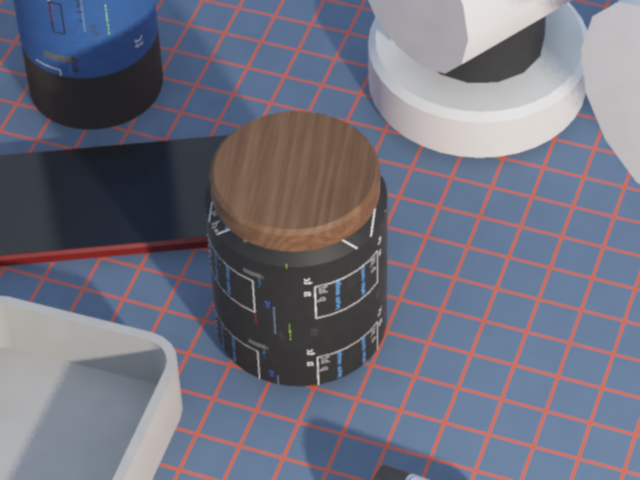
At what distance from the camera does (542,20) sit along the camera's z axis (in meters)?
1.138

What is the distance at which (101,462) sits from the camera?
3.366ft

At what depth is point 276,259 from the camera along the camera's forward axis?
0.983 metres

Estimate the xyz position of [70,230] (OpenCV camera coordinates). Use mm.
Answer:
(-131, -5, 1118)

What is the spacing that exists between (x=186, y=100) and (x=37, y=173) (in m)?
0.099

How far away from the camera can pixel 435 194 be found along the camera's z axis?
114.1 centimetres

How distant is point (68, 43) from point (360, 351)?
23.6cm

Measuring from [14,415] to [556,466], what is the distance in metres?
0.266

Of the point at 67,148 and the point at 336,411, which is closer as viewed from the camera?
the point at 336,411

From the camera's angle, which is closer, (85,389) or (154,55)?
(85,389)

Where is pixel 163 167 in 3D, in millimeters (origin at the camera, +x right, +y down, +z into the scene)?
(-84, -39, 1147)

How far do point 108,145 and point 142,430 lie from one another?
0.227 metres

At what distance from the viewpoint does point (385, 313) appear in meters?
1.062

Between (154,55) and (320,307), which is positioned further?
(154,55)

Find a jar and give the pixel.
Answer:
[298, 247]

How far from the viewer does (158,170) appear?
1.146m

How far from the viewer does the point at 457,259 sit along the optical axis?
111.0cm

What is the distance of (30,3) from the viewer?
1.119m
